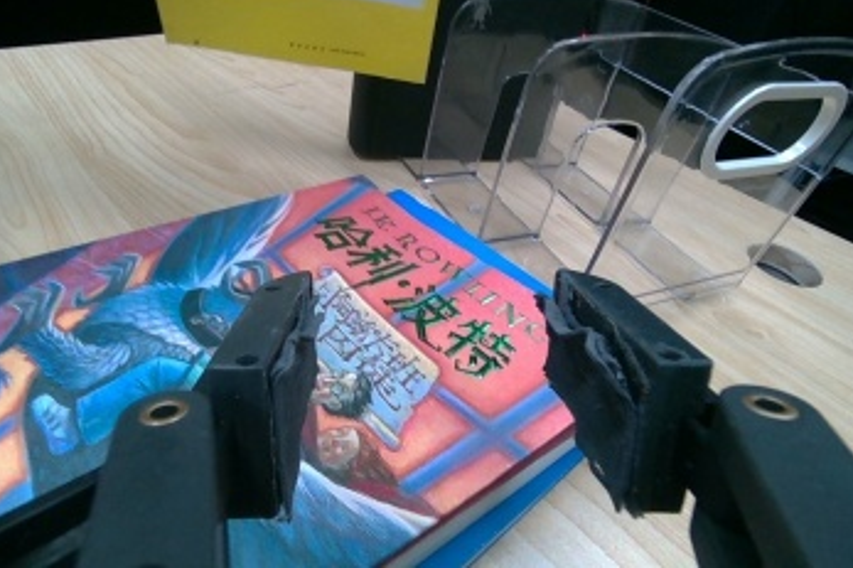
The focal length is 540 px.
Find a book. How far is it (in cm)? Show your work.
Pixel: (352, 23)
Edge pixels: (163, 30), (431, 30)
Apparent span = 431 - 163 = 268 px
Real span ≈ 15.0 cm
Distance from the camera = focal length * real span / apparent span = 540 * 15.0 / 268 = 30.2 cm
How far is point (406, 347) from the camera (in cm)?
19.0
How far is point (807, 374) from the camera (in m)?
0.282
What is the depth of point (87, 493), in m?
0.064
